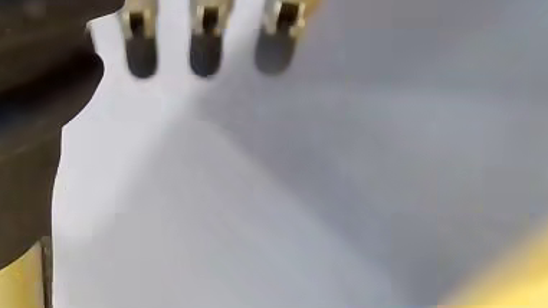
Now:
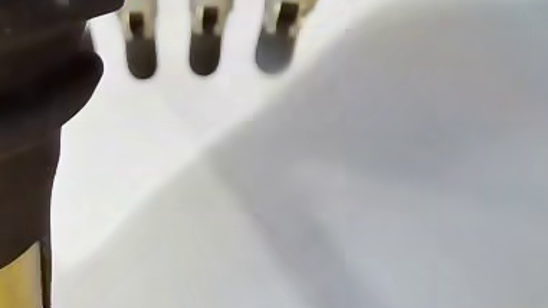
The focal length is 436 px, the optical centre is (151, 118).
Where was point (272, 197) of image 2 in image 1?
[251, 112]
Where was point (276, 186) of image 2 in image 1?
[254, 100]
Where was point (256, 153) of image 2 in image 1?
[229, 74]
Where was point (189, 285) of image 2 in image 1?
[189, 210]
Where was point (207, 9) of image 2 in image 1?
on the gripper
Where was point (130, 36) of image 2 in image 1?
on the gripper
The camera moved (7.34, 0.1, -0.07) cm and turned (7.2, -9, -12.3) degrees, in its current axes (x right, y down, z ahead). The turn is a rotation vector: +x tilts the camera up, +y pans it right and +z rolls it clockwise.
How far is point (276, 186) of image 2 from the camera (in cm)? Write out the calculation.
Same point in image 1: (254, 100)
Lens distortion: small
With the camera's turn undone = (254, 100) rotated by (-7.2, 9, 12.3) degrees = (326, 186)
Shift in x = 326 − 276 = 50 px
Pixels from centre = 326 − 151 = 175 px
Depth = (focal length × move right − pixels from centre × move ahead) / shift = (436 × 7.34 − 175 × (-0.07)) / 50 = (3200.24 − (-12.25)) / 50 = 3212.49 / 50 = 64.2 cm
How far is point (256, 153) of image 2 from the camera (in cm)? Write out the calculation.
Same point in image 1: (229, 74)
Lens distortion: small
With the camera's turn undone = (229, 74) rotated by (-7.2, 9, 12.3) degrees = (304, 154)
Shift in x = 304 − 256 = 48 px
Pixels from centre = 304 − 151 = 153 px
Depth = (focal length × move right − pixels from centre × move ahead) / shift = (436 × 7.34 − 153 × (-0.07)) / 48 = (3200.24 − (-10.71)) / 48 = 3210.95 / 48 = 66.9 cm
